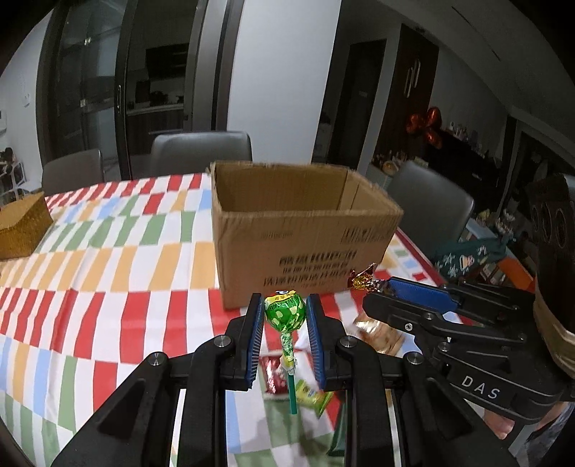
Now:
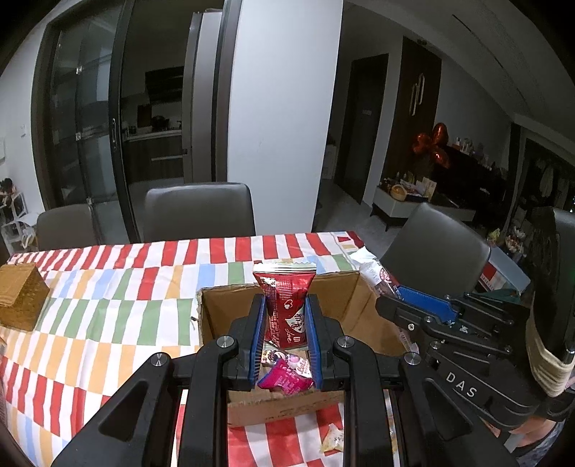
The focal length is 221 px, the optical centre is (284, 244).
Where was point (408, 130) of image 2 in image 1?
[402, 111]
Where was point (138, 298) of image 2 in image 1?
[144, 214]
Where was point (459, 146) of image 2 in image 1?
[452, 131]
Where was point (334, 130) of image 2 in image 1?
[330, 110]
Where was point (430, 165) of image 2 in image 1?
[423, 146]
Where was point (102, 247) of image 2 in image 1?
[109, 183]
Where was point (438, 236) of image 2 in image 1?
[423, 190]
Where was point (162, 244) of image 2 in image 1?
[168, 178]
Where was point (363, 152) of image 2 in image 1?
[357, 130]
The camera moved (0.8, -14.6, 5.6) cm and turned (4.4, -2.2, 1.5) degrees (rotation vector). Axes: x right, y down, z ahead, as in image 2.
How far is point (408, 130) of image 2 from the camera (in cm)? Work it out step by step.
Same point in image 1: (402, 111)
Lens distortion: too large to triangulate
Estimated depth ≈ 198.4 cm
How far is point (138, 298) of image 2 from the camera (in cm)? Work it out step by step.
Same point in image 1: (144, 214)
Lens distortion: too large to triangulate
Estimated depth ≈ 39.2 cm
